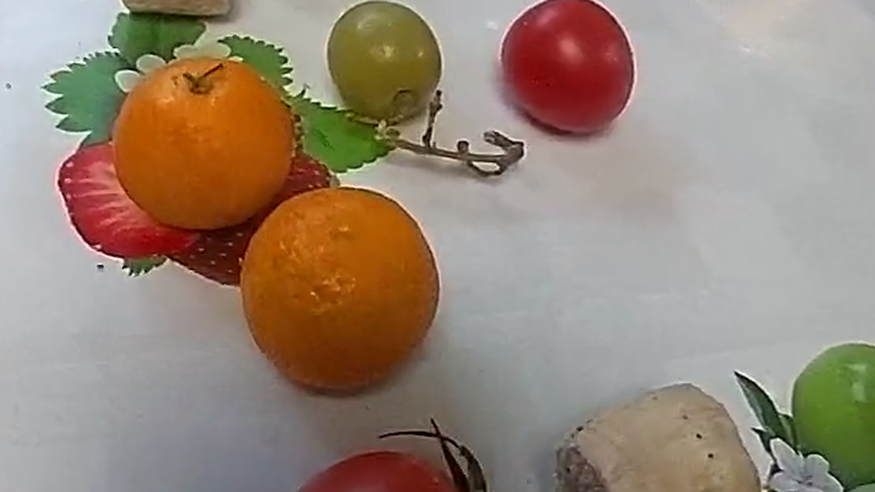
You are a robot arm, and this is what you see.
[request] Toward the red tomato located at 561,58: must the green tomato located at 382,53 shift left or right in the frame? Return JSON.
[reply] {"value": "right"}
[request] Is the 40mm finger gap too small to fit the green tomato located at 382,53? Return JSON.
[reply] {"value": false}
